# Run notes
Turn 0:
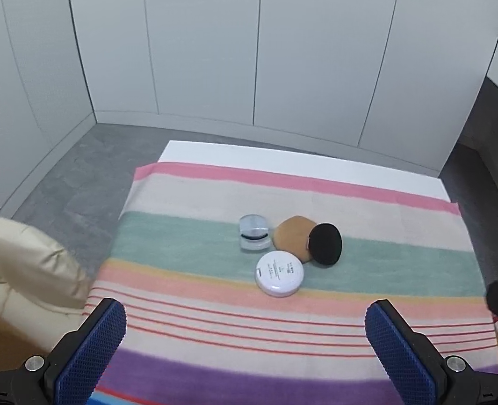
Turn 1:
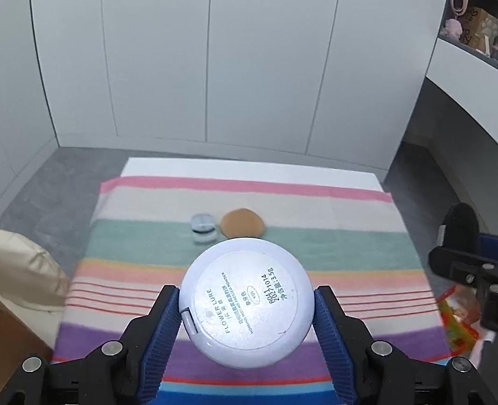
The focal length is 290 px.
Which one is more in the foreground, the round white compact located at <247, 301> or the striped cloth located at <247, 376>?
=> The round white compact.
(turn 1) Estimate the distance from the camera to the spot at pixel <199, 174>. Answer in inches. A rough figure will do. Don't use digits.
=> Twenty-two inches.
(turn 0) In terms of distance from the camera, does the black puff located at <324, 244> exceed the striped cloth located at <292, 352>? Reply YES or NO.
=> YES.
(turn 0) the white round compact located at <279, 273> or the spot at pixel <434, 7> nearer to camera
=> The white round compact located at <279, 273>.
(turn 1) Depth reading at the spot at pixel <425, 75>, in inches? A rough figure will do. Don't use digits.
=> Thirty-eight inches.
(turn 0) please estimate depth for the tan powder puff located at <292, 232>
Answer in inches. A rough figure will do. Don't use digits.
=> Fourteen inches.
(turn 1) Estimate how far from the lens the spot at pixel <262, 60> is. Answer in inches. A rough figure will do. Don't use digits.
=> Forty-one inches.
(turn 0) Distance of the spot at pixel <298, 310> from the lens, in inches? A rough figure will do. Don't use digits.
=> Twelve inches.
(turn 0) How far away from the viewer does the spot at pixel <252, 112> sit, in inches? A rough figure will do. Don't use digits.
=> Forty-seven inches.
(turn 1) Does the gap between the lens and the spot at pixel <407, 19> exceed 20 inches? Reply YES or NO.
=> YES.
